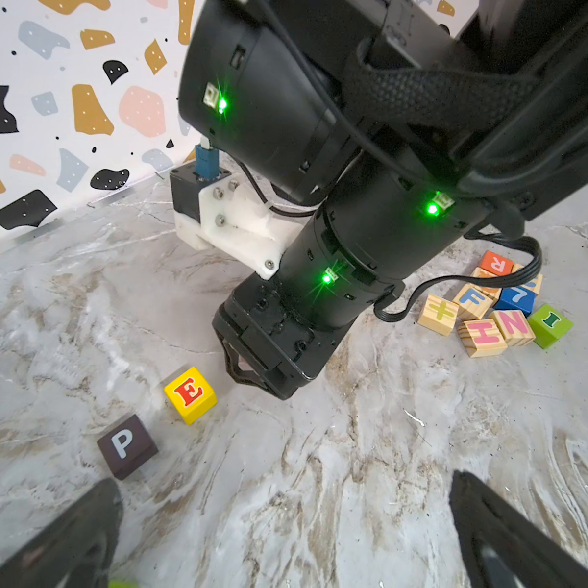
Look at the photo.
- Suppose the cube at [478, 333] gets nudged to the right in the picture; would it end up more centred?
- no
- Does dragging the block at [551, 325] leftward take it away from the middle of the image?
- no
- If you stood in front of the camera looking at it, would the cube at [478, 333] be on your left?
- yes
